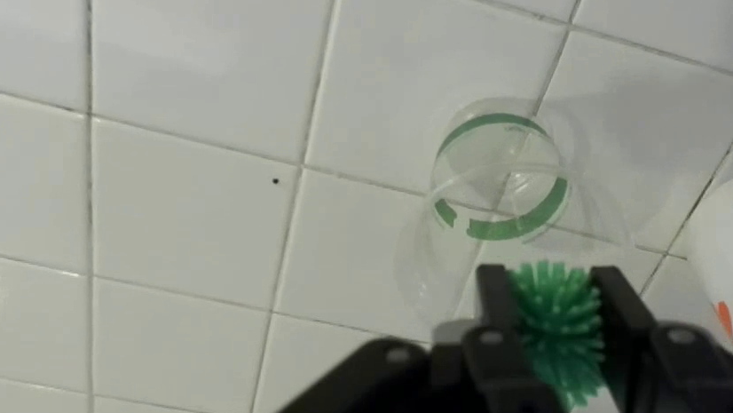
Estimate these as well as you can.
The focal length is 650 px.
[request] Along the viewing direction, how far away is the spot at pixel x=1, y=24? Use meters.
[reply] Close to 0.338 m.
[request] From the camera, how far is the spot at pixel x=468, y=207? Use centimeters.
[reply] The spot at pixel x=468, y=207 sits about 33.6 cm away.
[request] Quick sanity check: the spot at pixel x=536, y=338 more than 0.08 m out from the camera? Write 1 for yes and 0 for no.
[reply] 1
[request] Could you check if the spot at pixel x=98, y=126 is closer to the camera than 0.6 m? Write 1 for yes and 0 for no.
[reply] 1
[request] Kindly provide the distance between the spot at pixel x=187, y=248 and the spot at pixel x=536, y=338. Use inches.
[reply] My estimate is 11.3 in.
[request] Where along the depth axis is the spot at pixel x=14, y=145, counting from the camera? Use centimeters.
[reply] 37.4 cm from the camera.
